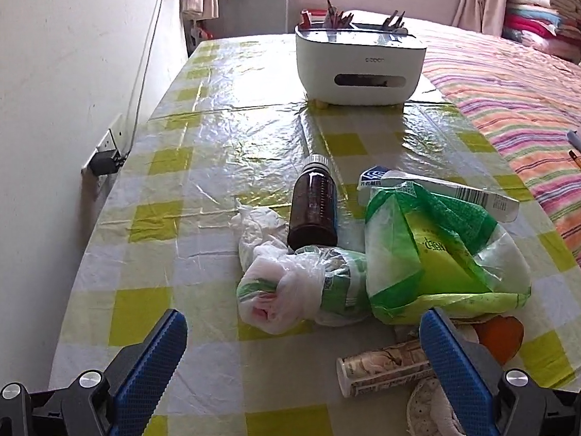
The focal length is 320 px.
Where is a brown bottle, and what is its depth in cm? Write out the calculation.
Pixel: (313, 207)
Opposite edges: (291, 202), (337, 202)
Size in pixels = 337 - 291 = 46 px
True size ≈ 4.1 cm
Distance = focal length * true size / size in pixels = 320 * 4.1 / 46 = 28.5 cm
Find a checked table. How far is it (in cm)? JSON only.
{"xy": [208, 413], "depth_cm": 18.8}
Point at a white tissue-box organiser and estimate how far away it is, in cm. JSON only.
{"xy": [360, 65], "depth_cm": 41.1}
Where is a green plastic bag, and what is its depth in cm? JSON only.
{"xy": [434, 258], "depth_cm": 19.7}
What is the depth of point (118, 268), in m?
0.267
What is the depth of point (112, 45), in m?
0.627
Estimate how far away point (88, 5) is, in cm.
46.9
